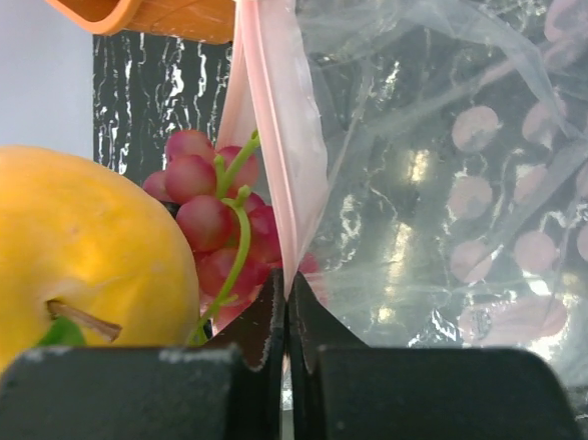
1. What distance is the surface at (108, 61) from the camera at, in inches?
Approx. 25.1 inches
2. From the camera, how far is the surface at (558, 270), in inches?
Approx. 11.7 inches
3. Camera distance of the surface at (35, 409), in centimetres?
Approx. 3.0 centimetres
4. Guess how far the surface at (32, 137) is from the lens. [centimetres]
Approx. 66.4 centimetres
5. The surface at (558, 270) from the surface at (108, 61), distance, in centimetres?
Approx. 67.8 centimetres
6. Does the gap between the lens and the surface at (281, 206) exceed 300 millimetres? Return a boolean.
False
